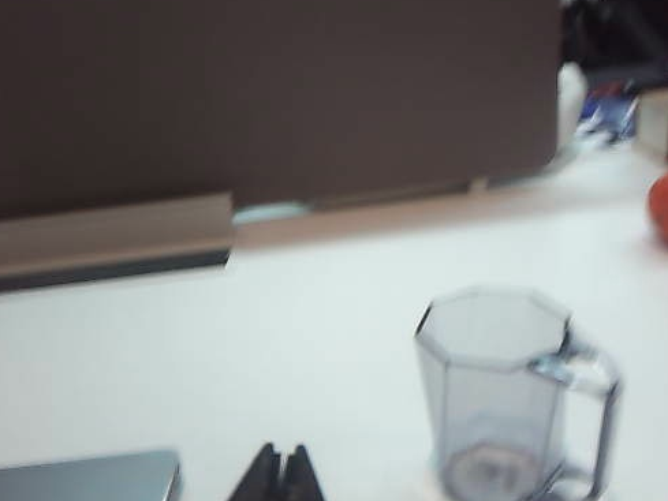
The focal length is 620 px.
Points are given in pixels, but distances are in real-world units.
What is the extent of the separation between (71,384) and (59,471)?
0.455 feet

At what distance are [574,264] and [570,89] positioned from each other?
1.183 ft

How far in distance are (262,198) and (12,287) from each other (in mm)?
307

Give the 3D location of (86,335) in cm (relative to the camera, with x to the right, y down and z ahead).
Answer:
(-23.4, 8.0, 59.8)

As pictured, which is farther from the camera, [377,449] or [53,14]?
[53,14]

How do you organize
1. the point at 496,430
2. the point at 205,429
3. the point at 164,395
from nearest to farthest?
the point at 496,430 → the point at 205,429 → the point at 164,395

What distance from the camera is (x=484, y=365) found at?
0.996 ft

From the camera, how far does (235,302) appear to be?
62.2 centimetres

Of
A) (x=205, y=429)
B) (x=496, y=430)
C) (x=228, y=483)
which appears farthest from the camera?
(x=205, y=429)

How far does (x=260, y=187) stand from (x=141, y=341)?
282 mm

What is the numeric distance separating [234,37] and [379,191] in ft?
0.841

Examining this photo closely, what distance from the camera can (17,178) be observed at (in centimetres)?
78.4

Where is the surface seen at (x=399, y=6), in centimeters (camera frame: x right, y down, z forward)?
(7.4, -27.6, 69.2)

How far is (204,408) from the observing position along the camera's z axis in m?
0.472

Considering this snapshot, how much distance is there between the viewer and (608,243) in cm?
63.4

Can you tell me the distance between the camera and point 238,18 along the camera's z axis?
27.49 inches

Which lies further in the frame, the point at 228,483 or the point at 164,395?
the point at 164,395

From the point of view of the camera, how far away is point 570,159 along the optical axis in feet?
2.929

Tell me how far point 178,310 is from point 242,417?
197mm

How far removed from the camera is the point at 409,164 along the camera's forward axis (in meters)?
0.777

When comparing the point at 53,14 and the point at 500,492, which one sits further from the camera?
the point at 53,14

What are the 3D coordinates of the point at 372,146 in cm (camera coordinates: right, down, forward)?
(4.8, -12.9, 76.6)

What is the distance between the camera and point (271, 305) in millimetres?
606
